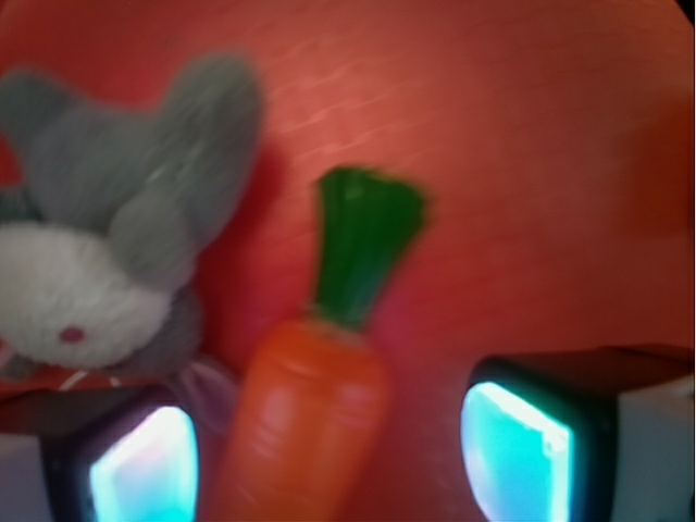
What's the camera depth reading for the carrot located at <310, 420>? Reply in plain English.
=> I'd estimate 7.4 centimetres.
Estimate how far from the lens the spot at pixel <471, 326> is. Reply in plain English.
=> About 10.0 centimetres from the camera.
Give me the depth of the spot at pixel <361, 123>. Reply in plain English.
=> Looks like 9.5 centimetres.
